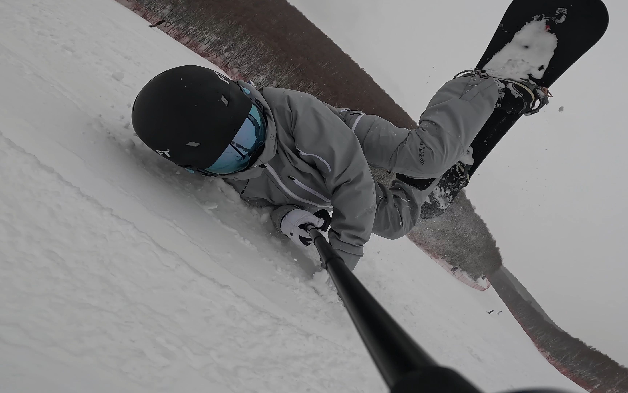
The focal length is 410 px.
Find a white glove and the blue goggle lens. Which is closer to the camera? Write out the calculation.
White glove: at (299, 226), depth ≈ 102.9 cm
Blue goggle lens: at (241, 146), depth ≈ 87.0 cm
Comparison: 87.0 < 102.9
Answer: blue goggle lens
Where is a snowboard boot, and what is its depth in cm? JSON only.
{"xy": [515, 93], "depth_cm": 127.9}
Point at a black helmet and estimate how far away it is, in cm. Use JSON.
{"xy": [199, 119], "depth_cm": 80.0}
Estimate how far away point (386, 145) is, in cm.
112.3
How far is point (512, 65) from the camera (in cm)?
141.0
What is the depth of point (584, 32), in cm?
139.4
